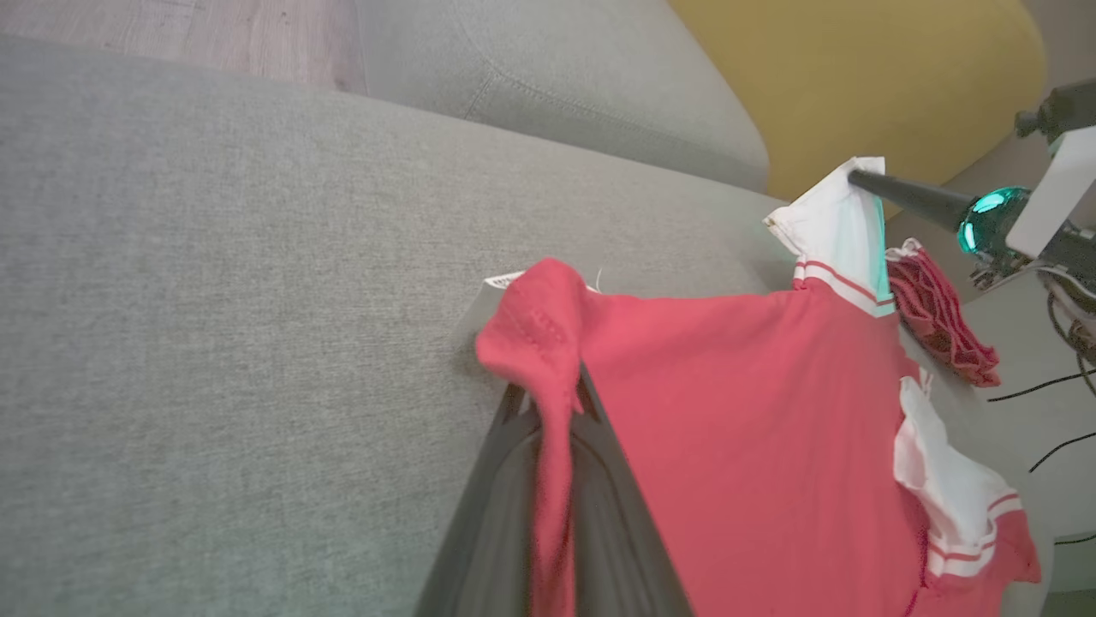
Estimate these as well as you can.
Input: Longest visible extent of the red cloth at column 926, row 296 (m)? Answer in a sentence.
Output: The maximum extent of the red cloth at column 926, row 296 is roughly 0.183m.
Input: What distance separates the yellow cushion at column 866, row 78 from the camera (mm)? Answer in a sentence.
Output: The distance between the lens and the yellow cushion at column 866, row 78 is 604mm.
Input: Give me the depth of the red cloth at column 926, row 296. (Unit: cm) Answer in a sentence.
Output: The z-distance from the camera to the red cloth at column 926, row 296 is 42.0cm.
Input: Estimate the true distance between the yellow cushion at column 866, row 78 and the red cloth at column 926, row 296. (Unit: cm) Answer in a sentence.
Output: The straight-line distance between the yellow cushion at column 866, row 78 and the red cloth at column 926, row 296 is 39.9cm.
